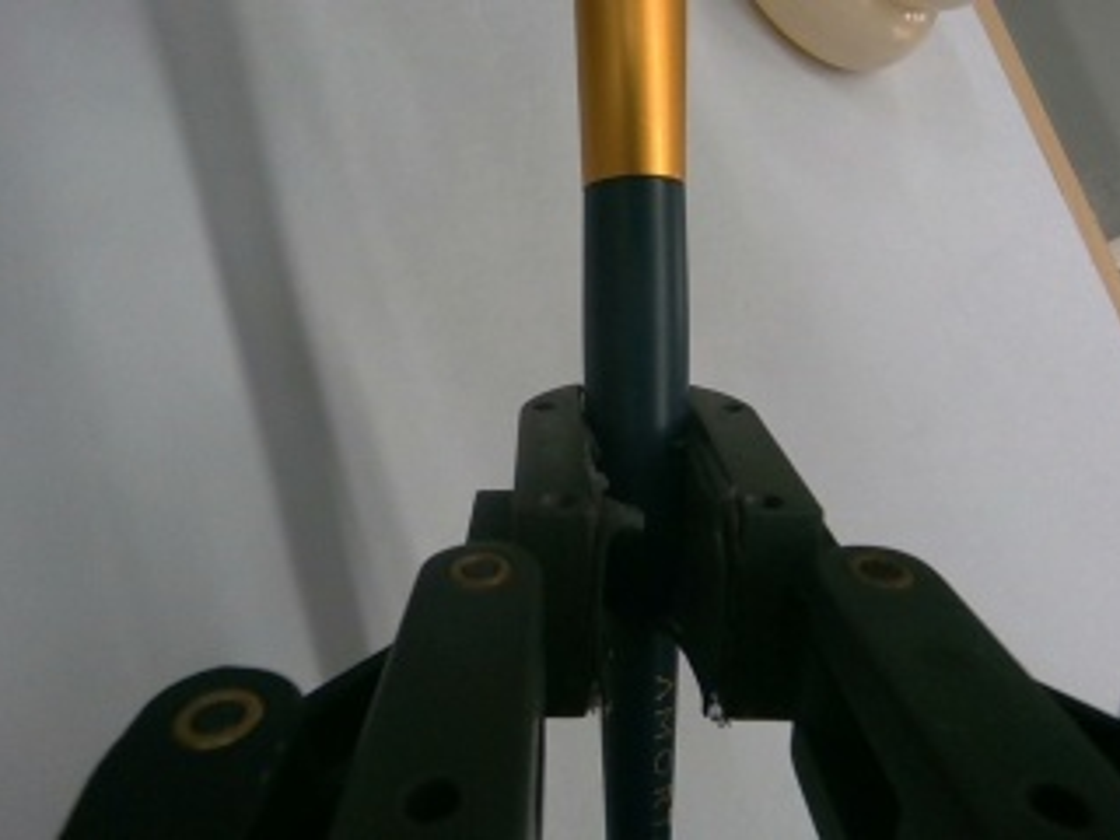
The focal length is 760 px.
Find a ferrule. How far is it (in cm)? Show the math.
Position in the image: (631, 89)
Edges: (579, 92), (684, 92)
Size in pixels = 684 - 579 = 105 px
True size ≈ 1.1 cm
Distance = focal length × true size / size in pixels = 760 × 1.1 / 105 = 8.0 cm
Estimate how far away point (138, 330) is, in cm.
13.5
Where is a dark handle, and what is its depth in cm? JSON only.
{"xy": [635, 299], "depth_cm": 8.0}
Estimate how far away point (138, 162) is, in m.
0.144
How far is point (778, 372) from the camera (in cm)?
22.1
